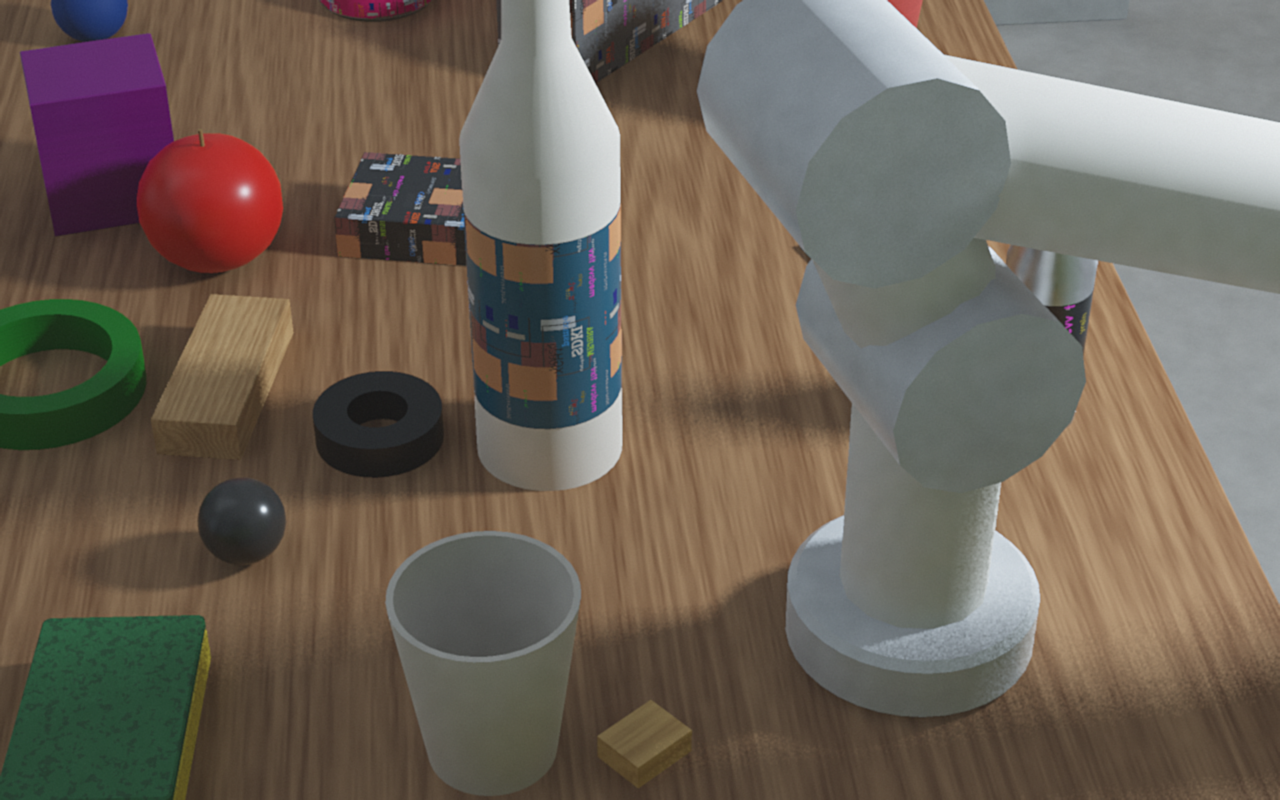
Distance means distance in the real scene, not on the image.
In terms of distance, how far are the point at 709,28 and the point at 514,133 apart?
0.55m

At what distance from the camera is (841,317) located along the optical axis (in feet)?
2.95

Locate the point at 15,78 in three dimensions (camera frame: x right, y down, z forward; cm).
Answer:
(-42.1, -21.6, 146.6)

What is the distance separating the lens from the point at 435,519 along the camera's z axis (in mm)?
1097

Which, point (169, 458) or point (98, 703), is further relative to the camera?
point (169, 458)

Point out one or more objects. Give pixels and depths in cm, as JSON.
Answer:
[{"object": "block", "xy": [644, 743], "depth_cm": 95.5}, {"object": "ball", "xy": [241, 521], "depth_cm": 104.2}]

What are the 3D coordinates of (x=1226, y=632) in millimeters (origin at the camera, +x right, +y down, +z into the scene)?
(278, 110, 1030)

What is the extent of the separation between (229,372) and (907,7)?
0.48 metres

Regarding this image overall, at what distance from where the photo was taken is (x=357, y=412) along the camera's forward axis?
1.15 metres

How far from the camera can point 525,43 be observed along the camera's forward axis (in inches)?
38.86

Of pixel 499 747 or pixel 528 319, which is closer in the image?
pixel 499 747

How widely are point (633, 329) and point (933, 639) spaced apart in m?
0.32

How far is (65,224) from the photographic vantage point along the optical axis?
130.5cm

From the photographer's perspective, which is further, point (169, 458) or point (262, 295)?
point (262, 295)

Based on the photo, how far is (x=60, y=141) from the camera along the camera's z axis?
127.2cm

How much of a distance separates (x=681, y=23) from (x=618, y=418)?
19.07 inches

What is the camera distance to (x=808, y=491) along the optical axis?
3.657ft

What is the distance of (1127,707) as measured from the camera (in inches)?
38.99
